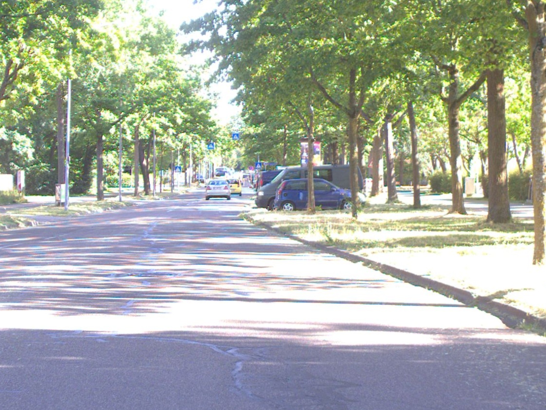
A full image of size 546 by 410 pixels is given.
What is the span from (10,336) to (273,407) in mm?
4992

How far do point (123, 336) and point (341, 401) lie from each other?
4.64m

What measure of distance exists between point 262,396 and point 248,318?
6315 millimetres

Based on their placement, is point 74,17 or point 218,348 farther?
point 74,17

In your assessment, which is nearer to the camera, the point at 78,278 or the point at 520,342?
the point at 520,342

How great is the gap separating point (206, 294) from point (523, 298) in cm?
418

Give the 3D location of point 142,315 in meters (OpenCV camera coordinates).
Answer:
(-1.41, 1.18, 17.96)

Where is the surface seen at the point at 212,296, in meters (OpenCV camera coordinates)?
(-0.75, 1.13, 20.75)

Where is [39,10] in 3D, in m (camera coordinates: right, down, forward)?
(-6.78, -5.60, 48.23)

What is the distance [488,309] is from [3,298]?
19.2 feet

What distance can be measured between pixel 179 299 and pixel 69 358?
21.8 feet

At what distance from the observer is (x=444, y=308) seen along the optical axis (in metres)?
19.8

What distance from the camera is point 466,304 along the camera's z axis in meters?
20.7

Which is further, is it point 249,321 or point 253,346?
point 249,321

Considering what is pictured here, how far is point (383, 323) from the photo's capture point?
17750 mm

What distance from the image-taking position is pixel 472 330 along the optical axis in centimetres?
1712

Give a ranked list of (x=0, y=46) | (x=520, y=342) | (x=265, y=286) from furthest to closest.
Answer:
1. (x=0, y=46)
2. (x=265, y=286)
3. (x=520, y=342)

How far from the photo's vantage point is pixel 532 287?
20619 mm

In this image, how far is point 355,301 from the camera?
67.9ft

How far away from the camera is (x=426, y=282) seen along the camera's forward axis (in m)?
24.9

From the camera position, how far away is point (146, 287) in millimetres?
22530

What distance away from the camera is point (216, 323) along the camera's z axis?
56.1ft

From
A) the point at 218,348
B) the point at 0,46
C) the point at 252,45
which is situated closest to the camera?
the point at 218,348
